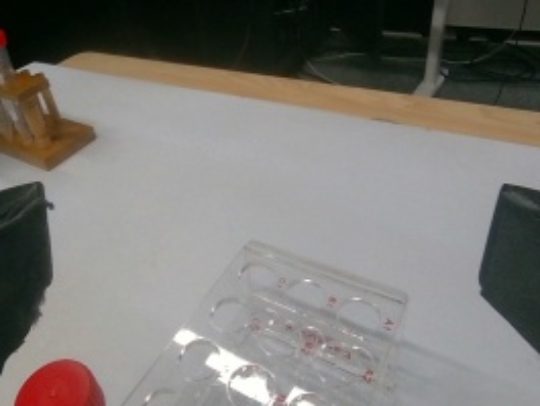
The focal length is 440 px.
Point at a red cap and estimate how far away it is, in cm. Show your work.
Position in the image: (60, 394)
Opposite edges: (21, 389), (100, 389)
Size in pixels = 100 - 21 = 79 px
True size ≈ 3.7 cm
Depth = focal length * true size / size in pixels = 440 * 3.7 / 79 = 20.6 cm
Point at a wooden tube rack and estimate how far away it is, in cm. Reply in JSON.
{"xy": [62, 135], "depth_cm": 46.8}
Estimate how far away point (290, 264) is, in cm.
20.8
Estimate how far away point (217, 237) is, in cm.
33.1
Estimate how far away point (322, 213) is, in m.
0.336
